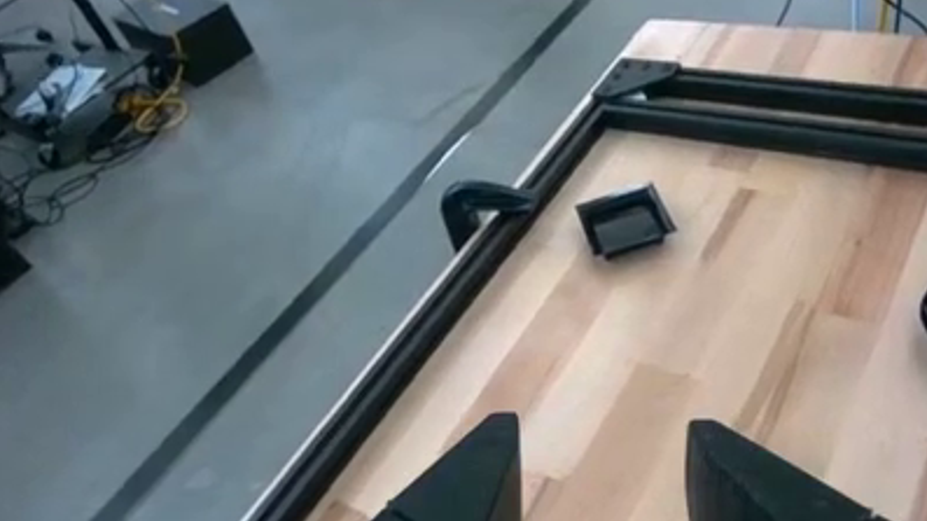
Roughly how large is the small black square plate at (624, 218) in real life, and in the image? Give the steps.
Physical size ≈ 6.1 cm
Edges: (587, 234), (664, 208)
Size in pixels = √((664 − 587)² + (234 − 208)²) = 81 px
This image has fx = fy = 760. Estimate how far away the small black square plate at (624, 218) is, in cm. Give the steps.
Distance = focal length × physical size / size in pixels = 760 × 6.1 / 81 = 57.2 cm
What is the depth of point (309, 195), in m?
2.333
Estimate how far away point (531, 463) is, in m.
0.459
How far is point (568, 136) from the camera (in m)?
0.652
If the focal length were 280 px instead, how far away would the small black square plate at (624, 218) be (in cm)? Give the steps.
Distance = focal length × physical size / size in pixels = 280 × 6.1 / 81 = 21.1 cm
